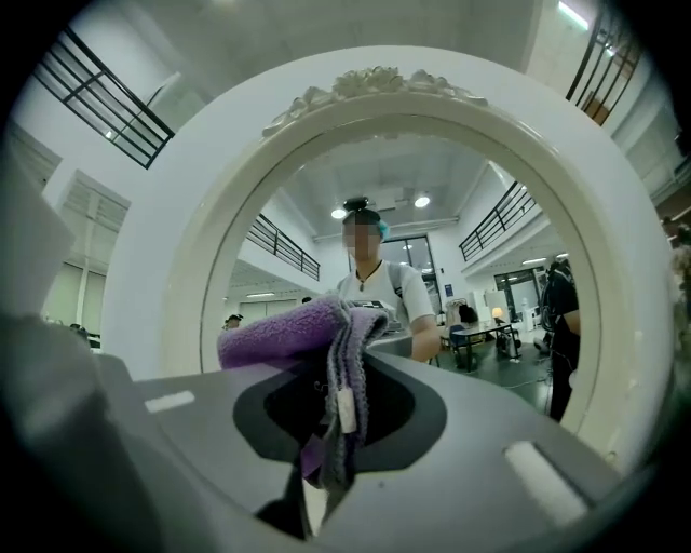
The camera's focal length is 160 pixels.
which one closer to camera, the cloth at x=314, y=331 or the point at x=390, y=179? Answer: The cloth at x=314, y=331
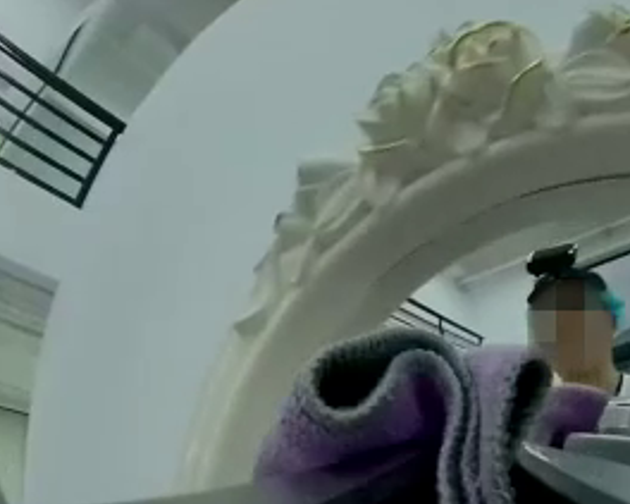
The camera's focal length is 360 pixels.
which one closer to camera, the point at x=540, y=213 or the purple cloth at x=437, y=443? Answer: The purple cloth at x=437, y=443
